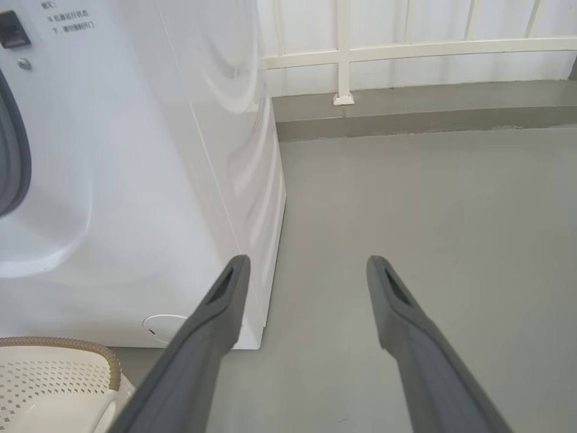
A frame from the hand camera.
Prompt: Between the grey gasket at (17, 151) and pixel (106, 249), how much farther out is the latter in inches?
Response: 1.9

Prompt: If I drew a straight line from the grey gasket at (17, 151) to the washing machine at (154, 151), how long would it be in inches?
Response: 5.9

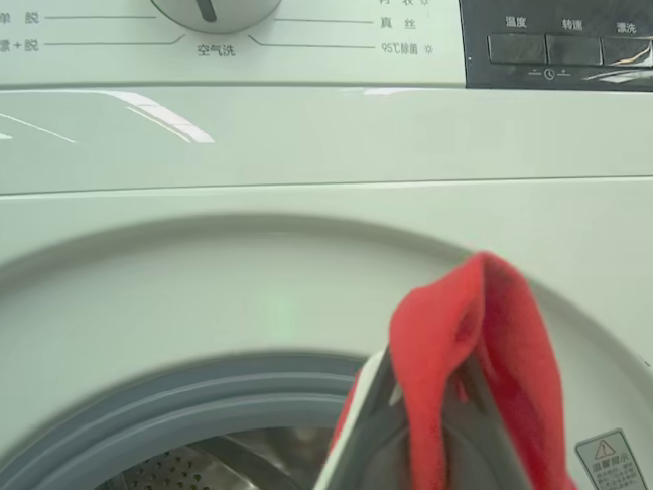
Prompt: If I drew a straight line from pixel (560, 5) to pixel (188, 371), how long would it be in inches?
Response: 8.9

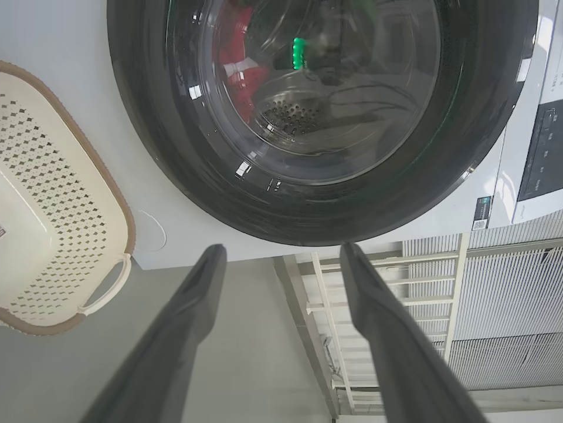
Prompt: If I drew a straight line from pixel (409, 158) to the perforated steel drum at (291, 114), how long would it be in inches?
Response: 8.0

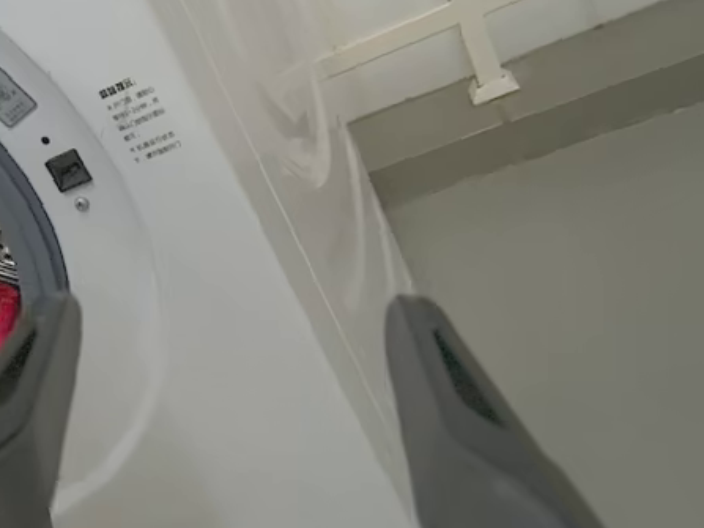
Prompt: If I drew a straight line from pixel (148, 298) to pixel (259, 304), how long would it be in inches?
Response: 2.9

